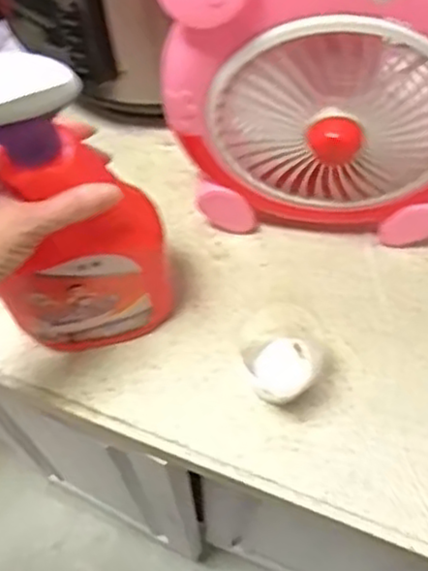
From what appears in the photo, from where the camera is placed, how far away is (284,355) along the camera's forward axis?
0.559m

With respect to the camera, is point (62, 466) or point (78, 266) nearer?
point (78, 266)

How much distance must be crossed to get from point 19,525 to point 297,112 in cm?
111.7

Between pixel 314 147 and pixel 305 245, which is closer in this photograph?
pixel 314 147

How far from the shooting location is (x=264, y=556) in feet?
3.693

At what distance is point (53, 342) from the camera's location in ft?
1.879

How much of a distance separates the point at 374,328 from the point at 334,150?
6.61 inches

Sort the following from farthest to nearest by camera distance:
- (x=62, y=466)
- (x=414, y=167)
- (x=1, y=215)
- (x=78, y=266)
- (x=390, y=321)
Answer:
(x=62, y=466) → (x=390, y=321) → (x=414, y=167) → (x=78, y=266) → (x=1, y=215)

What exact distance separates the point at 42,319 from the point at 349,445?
9.96 inches

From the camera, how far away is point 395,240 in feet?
2.037

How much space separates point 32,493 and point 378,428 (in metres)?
0.986

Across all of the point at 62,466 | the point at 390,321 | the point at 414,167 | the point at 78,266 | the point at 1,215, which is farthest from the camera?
the point at 62,466

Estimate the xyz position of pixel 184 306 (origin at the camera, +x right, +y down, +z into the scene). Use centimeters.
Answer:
(-2.5, 1.8, 60.9)

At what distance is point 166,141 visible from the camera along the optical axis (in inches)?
26.84

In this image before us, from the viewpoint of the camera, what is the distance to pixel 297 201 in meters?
0.598

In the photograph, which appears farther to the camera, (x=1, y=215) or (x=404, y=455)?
(x=404, y=455)

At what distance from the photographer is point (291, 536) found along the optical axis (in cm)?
109.1

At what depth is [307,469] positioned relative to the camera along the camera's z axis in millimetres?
544

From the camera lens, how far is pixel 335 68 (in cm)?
47.5

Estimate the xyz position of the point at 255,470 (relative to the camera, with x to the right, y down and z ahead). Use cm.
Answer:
(3.1, 13.9, 54.5)

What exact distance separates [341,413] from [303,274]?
0.124 metres

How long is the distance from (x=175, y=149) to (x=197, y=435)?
272 millimetres

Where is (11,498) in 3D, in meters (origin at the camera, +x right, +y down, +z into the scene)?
(-0.381, 0.400, 1.379)
